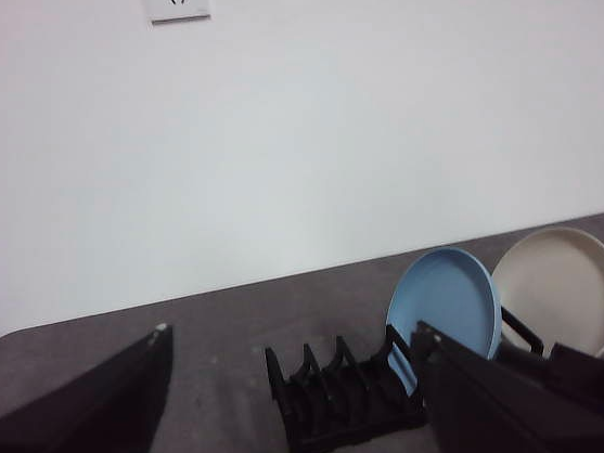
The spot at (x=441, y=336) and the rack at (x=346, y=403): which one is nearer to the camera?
spot at (x=441, y=336)
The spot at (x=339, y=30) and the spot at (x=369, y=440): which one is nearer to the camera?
spot at (x=369, y=440)
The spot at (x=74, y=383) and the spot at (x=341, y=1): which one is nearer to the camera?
spot at (x=74, y=383)
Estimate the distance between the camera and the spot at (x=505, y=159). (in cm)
97.7
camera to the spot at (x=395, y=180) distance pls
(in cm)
93.5
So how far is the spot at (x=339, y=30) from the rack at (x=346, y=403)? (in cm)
59.3
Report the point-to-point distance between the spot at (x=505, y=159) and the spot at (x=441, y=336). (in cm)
94.5
